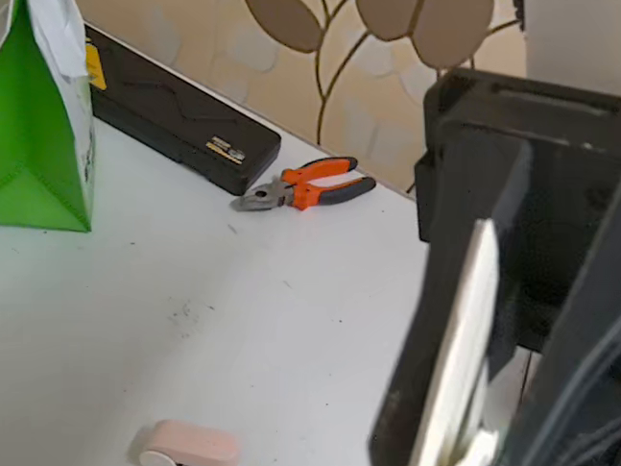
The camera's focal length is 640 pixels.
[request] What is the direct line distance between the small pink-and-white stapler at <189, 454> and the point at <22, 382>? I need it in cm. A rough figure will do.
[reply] 13 cm
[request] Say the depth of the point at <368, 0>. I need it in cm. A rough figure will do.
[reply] 73 cm
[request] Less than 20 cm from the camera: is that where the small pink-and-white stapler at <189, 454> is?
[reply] nope
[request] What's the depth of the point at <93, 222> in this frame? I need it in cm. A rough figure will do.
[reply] 60 cm
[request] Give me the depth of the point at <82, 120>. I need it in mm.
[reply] 542 mm
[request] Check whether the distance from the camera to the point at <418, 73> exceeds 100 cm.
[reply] nope
